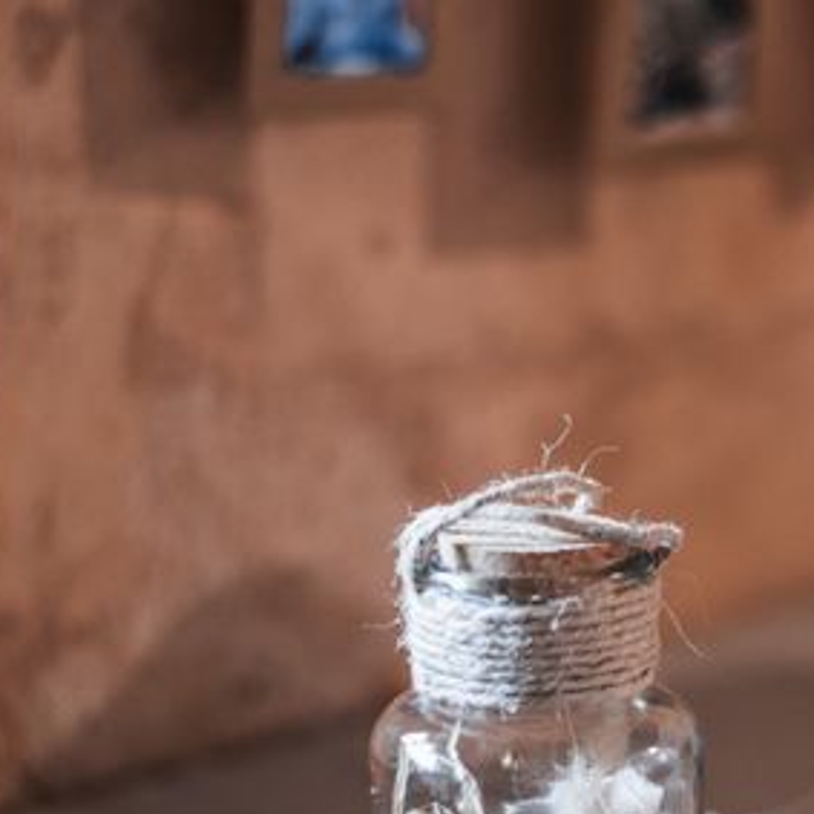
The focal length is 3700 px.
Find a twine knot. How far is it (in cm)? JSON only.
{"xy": [530, 593], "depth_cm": 78.3}
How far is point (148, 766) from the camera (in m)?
1.082
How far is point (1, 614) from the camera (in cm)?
102.5
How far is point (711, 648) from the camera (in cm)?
123.2
